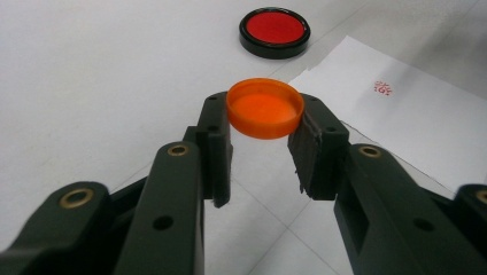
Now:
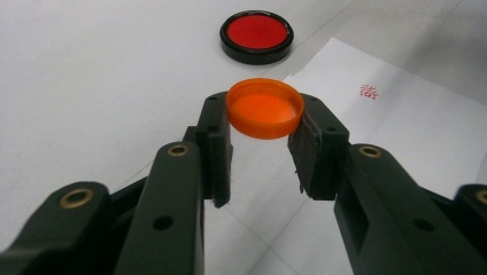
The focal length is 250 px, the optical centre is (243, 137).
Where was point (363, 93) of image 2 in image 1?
[377, 89]
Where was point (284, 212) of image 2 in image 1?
[301, 196]
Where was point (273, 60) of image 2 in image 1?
[291, 54]
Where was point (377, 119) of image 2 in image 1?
[390, 114]
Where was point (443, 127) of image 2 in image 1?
[454, 124]
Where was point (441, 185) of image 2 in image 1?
[451, 181]
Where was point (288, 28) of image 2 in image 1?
[306, 25]
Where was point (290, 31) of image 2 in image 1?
[307, 28]
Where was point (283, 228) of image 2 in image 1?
[300, 211]
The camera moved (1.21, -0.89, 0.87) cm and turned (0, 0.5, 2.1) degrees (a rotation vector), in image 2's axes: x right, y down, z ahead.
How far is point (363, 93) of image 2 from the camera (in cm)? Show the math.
In image 1: (377, 89)
Lens distortion: small
With the camera's turn undone = (377, 89) rotated by (0, -0.5, -2.1) degrees = (372, 84)
Disparity in x = 372 - 363 = 9 px, too small to triangulate
Estimated depth ≈ 20.7 cm
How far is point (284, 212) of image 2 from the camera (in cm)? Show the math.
In image 1: (301, 196)
Lens distortion: small
With the camera's turn undone = (301, 196) rotated by (0, -0.5, -2.1) degrees = (301, 194)
Disparity in y = 194 - 212 = -18 px
Pixels from centre = 194 - 137 = 57 px
Depth = (focal length · move down - pixels from centre · move ahead) / disparity = (250 · (-0.89) - 57 · 0.87) / (-18) = (-222.5 - 49.59) / (-18) = -272.09 / (-18) = 15.1 cm
